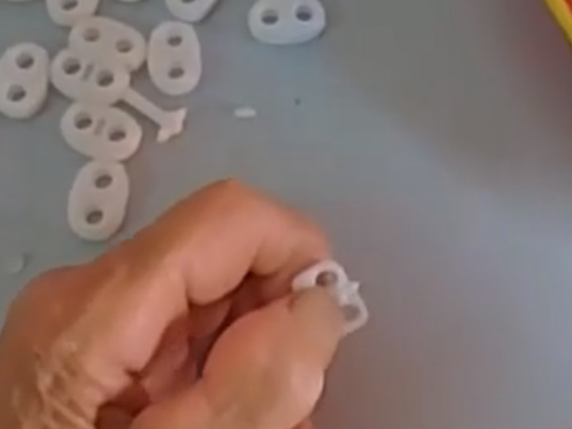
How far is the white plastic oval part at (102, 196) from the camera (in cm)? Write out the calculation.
Edge pixels: (97, 160), (97, 242)
True span ≈ 2.2 cm
Span in pixels = 242 - 160 = 82 px
Focal length ≈ 1060 px
Depth = focal length * true span / span in pixels = 1060 * 2.2 / 82 = 28.4 cm
